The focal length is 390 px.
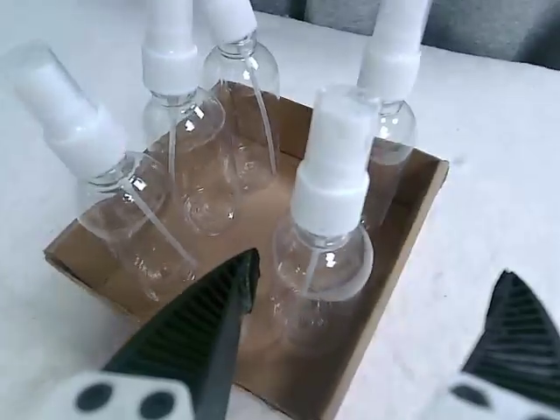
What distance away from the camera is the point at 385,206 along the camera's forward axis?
0.228 m

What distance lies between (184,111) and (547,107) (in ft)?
0.954

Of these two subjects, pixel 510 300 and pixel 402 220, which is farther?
pixel 402 220

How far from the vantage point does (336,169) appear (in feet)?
0.363

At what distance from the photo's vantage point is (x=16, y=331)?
21.2 cm

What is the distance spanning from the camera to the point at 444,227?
254 mm

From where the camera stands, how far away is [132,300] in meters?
0.223

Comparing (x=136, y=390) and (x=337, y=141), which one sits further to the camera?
(x=337, y=141)

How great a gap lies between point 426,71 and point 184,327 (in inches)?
12.31

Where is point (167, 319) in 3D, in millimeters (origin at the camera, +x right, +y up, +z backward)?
(-30, -27, -96)

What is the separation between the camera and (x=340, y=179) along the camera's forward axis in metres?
0.112

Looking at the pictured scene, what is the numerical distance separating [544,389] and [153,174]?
0.145 m

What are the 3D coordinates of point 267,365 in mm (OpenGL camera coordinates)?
(-11, -81, -206)

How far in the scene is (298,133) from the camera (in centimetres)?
26.5

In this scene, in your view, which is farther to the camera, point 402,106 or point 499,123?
point 499,123

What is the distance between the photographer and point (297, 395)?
0.649 feet

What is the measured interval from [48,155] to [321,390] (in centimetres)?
23.5
